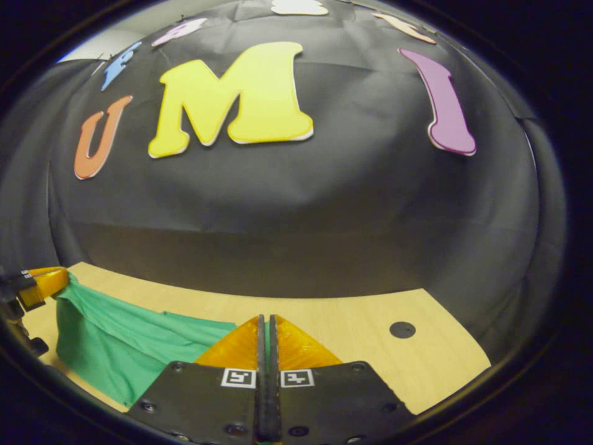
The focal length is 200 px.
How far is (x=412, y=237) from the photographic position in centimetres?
37.0

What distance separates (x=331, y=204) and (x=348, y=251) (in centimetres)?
10.9

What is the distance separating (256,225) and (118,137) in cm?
42.4

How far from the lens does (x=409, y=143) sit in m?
0.315

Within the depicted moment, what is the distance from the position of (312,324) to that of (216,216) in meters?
0.296

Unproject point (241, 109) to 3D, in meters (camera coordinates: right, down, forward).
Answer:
(-0.091, -0.244, 0.316)

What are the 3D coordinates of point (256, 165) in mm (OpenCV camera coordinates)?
(-66, -114, 341)

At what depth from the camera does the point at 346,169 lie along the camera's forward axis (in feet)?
1.103

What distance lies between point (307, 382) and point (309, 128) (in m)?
0.371

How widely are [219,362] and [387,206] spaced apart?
37.0 centimetres

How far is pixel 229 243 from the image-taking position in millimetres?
383

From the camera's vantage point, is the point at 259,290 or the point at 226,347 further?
the point at 259,290

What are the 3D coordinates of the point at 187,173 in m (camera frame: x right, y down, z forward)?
(-0.205, -0.114, 0.343)

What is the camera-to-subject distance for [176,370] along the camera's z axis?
0.048 m

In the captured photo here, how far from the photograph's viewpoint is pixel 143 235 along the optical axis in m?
0.370

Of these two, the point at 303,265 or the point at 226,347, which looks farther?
the point at 303,265

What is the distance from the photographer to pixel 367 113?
306 mm

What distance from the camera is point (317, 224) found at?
1.211ft

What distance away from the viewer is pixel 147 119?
31.0 cm

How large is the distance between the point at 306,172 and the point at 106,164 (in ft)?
1.542

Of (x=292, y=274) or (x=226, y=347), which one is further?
(x=292, y=274)
